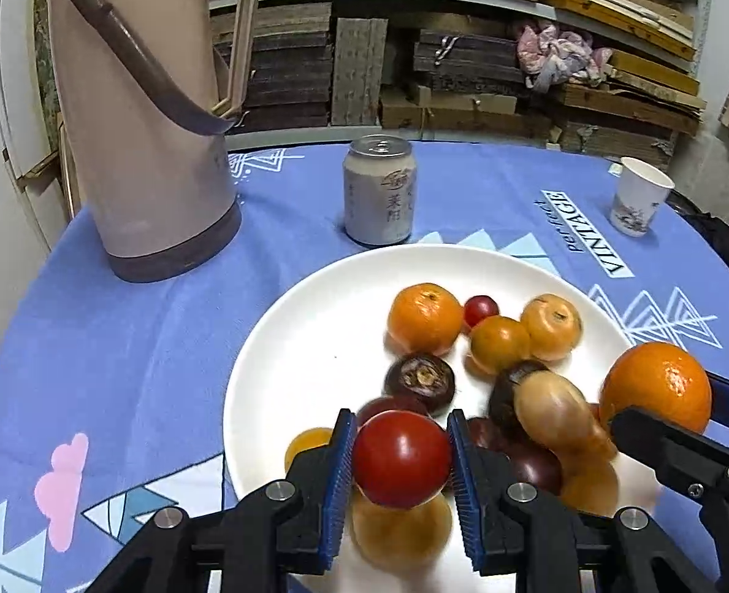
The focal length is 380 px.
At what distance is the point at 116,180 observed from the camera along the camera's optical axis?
0.834ft

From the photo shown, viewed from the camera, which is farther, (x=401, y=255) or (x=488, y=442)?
(x=401, y=255)

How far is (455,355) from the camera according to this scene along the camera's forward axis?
0.243 meters

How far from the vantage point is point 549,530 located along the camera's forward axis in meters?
0.057

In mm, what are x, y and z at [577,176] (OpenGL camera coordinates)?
(316, 189, -485)

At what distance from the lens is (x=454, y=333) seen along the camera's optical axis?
0.223 m

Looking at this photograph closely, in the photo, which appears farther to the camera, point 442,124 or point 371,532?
point 442,124

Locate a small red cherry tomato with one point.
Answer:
(482,309)

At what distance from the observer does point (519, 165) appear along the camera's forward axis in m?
0.492

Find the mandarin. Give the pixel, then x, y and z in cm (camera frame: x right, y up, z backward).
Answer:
(656, 386), at (9.6, -2.8, -9.5)

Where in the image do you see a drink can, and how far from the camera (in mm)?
(379,193), 305 mm

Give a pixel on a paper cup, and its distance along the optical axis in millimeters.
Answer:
(640, 196), 341 millimeters

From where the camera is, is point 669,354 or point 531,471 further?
point 531,471

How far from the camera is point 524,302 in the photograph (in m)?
0.263

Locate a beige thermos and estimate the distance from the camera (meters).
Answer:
(149, 110), 0.226 meters

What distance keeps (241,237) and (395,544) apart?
316 mm

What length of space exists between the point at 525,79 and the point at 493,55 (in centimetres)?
13.5

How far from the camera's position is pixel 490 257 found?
27.5cm

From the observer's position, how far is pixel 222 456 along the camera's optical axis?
0.650ft

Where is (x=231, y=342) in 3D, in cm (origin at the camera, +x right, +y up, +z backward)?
(-9.8, -3.2, -26.2)

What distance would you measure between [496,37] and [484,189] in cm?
99.5

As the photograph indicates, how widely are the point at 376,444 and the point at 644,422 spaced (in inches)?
3.32

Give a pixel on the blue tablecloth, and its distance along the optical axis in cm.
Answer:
(113,349), 25.7 cm
